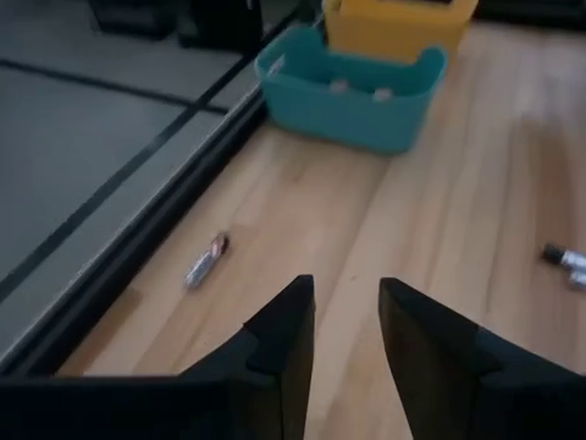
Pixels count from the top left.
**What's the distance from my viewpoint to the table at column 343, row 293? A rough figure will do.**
about 10in

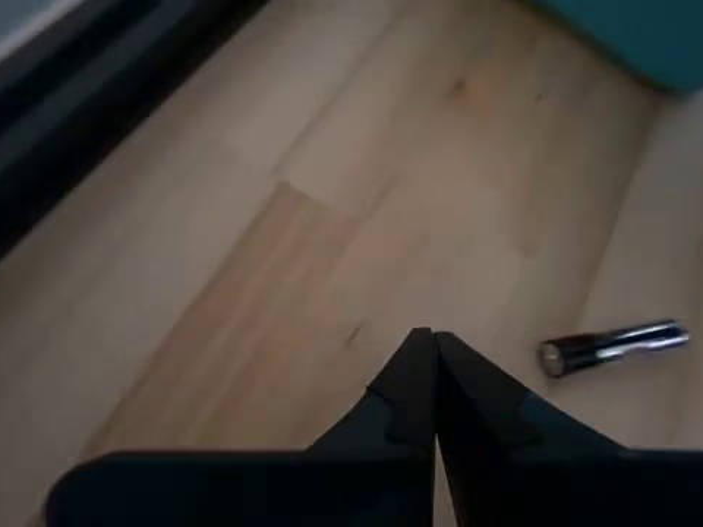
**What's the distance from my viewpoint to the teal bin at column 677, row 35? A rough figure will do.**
about 6in

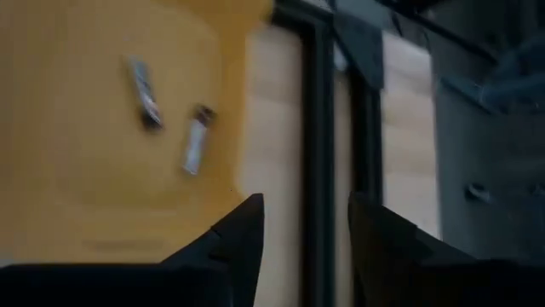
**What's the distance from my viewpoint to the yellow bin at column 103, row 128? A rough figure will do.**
about 6in

